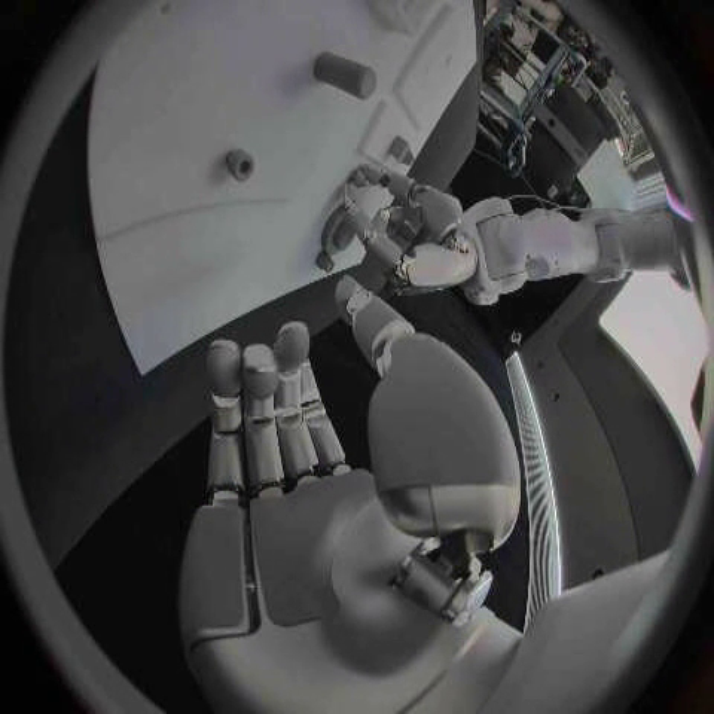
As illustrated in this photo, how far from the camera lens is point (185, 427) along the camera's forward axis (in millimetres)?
223

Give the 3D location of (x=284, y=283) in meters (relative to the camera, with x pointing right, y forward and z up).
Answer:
(-0.079, 0.228, 0.071)

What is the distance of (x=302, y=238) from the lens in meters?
0.199

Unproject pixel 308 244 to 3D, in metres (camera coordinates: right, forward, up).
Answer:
(-0.049, 0.216, 0.104)

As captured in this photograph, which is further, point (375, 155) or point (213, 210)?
point (375, 155)

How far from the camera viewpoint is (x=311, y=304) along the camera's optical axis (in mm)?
352

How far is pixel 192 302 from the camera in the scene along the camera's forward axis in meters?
0.128

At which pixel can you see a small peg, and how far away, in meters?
(237, 164), 0.074 meters

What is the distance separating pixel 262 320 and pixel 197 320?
0.373 feet

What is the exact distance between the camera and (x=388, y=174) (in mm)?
188

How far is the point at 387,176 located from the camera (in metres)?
0.189

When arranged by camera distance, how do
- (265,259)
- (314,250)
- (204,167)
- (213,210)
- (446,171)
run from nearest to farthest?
(204,167) < (213,210) < (265,259) < (314,250) < (446,171)

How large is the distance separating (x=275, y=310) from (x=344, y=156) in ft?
0.595

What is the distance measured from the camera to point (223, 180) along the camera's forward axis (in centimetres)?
8.6

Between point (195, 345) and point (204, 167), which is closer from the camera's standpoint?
point (204, 167)

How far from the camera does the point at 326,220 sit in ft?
0.695

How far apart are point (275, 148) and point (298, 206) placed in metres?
0.061

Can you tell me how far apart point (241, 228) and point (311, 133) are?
77mm
